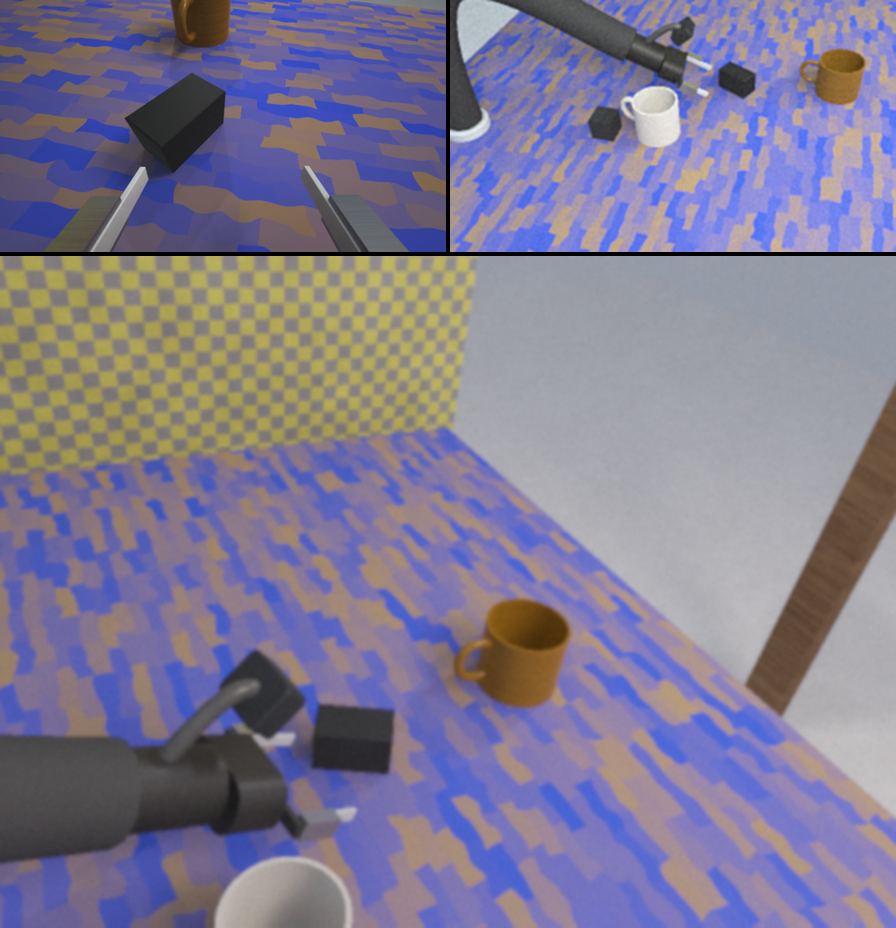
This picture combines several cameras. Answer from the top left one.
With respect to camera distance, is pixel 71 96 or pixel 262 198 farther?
pixel 71 96

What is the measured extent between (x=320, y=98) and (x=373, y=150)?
77 mm

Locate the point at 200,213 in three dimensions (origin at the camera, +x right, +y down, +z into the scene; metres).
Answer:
(-0.017, 0.067, 0.133)

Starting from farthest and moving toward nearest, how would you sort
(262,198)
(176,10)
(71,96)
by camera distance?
(176,10)
(71,96)
(262,198)

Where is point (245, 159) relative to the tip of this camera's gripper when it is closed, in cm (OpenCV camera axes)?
(2.0, 0.3, 5.6)

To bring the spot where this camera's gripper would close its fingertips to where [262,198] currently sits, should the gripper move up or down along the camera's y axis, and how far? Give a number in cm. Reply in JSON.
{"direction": "down", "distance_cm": 3.1}

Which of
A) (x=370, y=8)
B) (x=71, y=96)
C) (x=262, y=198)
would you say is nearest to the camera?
(x=262, y=198)

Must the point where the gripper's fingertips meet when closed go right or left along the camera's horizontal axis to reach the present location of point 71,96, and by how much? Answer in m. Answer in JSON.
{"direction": "left", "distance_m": 0.174}

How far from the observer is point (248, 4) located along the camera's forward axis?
1.260 feet

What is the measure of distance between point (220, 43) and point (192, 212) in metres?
0.25

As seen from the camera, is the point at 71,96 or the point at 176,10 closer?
the point at 71,96

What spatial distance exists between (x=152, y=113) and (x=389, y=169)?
0.21 m

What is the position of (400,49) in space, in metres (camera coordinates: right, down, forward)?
(0.300, -0.129, 0.294)

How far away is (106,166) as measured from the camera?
0.499ft

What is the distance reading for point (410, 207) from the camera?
0.14 meters

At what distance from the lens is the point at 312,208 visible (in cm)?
13.8

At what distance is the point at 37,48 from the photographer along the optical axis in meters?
0.25

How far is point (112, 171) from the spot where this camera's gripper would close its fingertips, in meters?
0.11

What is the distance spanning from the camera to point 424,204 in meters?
0.14

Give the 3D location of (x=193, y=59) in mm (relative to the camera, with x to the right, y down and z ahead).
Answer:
(-43, -95, 251)

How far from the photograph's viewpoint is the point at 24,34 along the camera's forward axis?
0.895 feet

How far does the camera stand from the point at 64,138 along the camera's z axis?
0.546ft

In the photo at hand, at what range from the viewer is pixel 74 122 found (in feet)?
0.58

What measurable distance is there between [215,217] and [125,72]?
8.29 inches

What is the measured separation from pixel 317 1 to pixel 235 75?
1.157ft

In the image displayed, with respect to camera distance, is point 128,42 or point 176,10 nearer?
point 176,10

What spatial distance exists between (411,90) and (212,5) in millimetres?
286
